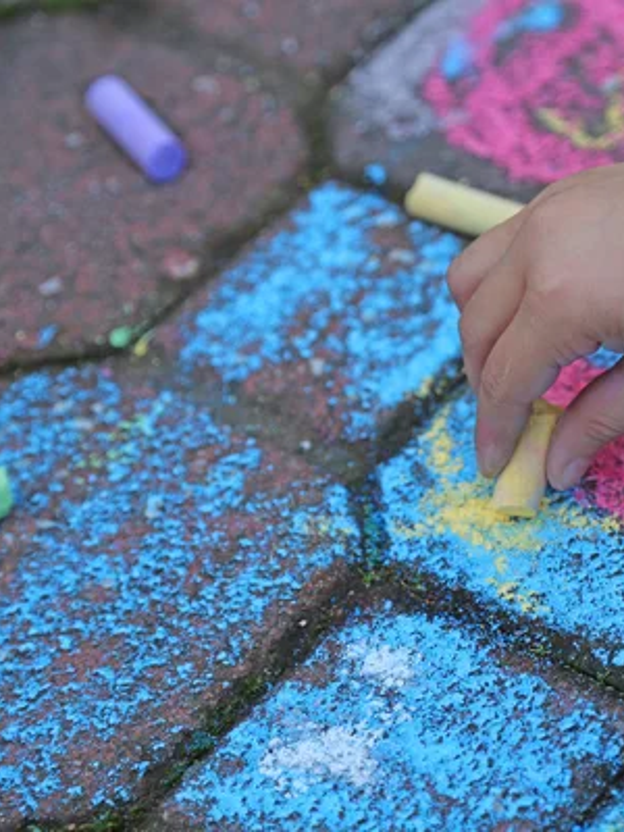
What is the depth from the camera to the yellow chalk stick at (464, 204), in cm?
79.7
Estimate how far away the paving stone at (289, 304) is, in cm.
78.3
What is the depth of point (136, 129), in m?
0.833
